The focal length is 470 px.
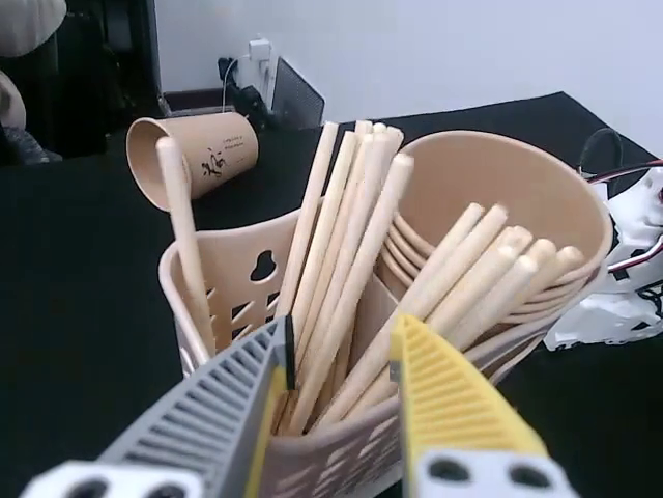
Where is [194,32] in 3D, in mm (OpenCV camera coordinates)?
(-363, -607, 1366)

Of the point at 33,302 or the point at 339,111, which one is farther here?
the point at 339,111

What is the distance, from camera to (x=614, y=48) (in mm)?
574

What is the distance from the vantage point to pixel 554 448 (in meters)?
0.291

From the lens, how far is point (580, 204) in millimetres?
176

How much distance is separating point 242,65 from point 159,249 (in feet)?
3.807

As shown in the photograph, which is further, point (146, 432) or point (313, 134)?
point (313, 134)

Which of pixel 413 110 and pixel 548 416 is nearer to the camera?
pixel 548 416

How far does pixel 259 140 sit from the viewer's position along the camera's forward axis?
45.2cm

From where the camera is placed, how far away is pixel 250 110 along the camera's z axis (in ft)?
4.392

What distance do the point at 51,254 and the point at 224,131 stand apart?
0.153 m

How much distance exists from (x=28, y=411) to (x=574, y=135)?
0.600 meters

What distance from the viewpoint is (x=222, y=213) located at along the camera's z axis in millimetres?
385

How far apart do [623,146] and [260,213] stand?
0.457 meters

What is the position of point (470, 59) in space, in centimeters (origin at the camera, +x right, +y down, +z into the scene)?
(23.3, -28.4, 73.2)

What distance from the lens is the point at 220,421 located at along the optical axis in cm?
9.0

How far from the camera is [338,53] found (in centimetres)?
101.1

